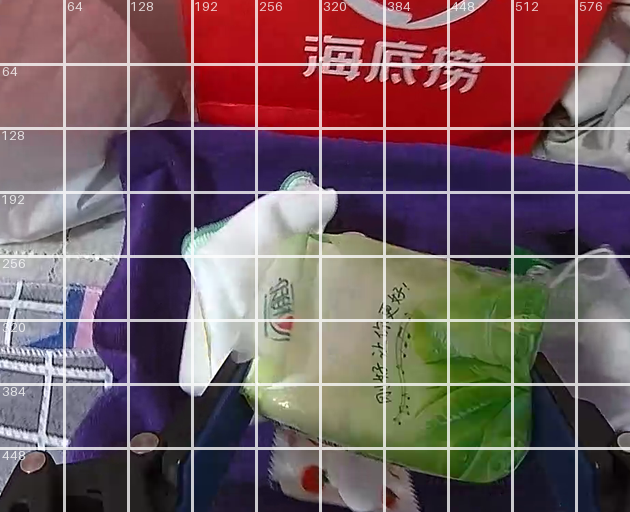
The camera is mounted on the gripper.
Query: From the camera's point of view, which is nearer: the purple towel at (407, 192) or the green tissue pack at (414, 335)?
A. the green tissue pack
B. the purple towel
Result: A
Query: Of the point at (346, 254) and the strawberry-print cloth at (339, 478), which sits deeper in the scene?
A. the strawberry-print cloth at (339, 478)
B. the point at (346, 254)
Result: A
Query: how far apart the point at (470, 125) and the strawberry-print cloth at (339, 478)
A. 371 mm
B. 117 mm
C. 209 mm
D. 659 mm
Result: C
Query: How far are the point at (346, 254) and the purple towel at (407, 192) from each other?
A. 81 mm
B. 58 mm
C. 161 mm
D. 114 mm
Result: C
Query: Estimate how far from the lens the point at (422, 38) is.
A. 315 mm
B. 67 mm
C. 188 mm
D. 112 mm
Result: C
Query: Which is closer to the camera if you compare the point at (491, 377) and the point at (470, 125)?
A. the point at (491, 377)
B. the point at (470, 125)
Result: A
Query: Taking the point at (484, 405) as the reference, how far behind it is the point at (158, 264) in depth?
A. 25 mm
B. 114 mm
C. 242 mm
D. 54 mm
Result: B
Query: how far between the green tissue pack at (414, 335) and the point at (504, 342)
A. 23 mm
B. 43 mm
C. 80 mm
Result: A
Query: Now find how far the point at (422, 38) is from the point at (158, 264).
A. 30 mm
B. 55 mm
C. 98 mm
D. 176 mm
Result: D
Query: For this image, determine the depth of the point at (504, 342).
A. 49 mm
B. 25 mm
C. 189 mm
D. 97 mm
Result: D
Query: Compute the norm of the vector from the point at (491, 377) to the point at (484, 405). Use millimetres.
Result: 7 mm
